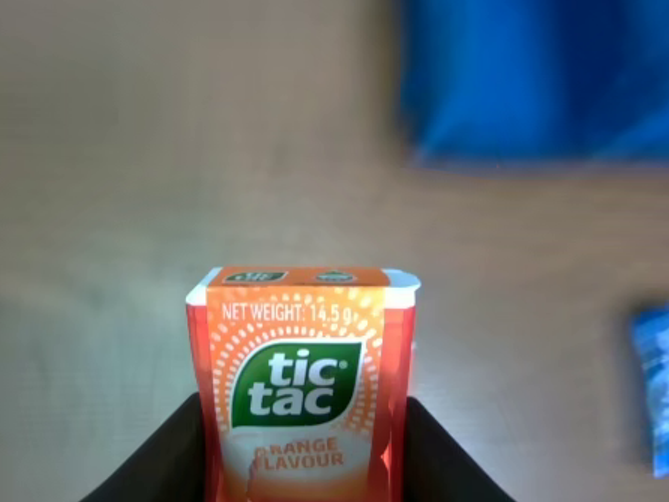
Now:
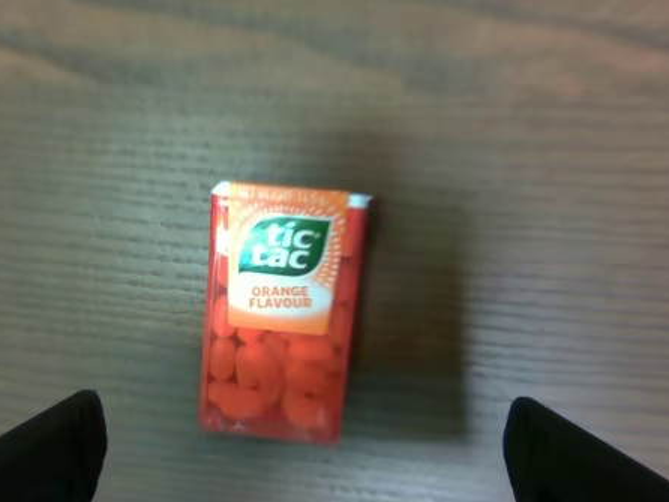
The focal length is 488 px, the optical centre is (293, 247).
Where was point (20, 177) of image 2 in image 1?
hidden
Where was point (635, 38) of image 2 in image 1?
[536, 247]
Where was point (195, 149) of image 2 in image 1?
hidden
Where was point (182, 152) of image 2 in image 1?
hidden
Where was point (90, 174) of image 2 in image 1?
hidden
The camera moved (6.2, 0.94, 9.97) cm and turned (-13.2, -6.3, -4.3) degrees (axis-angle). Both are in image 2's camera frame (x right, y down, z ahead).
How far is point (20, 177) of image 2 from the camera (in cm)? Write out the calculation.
In image 1: hidden, so can't triangulate
Depth ~ 13.2 cm
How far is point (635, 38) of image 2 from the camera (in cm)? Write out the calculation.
In image 1: (536, 247)
Lens distortion: small
Without the rotation = (536, 247) rotated by (13.2, 6.3, 4.3) degrees = (618, 151)
Parallax in y = 151 - 38 = 113 px
Pixels from centre = 151 - 247 = -96 px
Depth = (focal length * move down - pixels from centre * move ahead) / parallax = (488 * 0.94 - (-96) * 9.97) / 113 = (458.72 - (-957.12)) / 113 = 1415.84 / 113 = 12.5 cm
